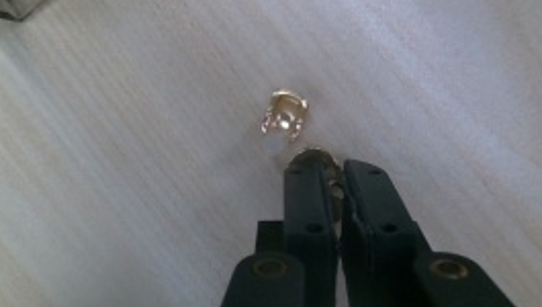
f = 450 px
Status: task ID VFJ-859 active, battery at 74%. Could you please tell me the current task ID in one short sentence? The current task ID is VFJ-859.
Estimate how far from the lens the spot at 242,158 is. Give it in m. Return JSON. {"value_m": 0.116}
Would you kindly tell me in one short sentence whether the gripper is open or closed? The gripper is nearly closed, with only a narrow gap between its fingers.
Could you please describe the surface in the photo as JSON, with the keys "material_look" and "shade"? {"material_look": "wood grain", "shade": "pale"}
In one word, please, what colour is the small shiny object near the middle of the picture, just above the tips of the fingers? Gold
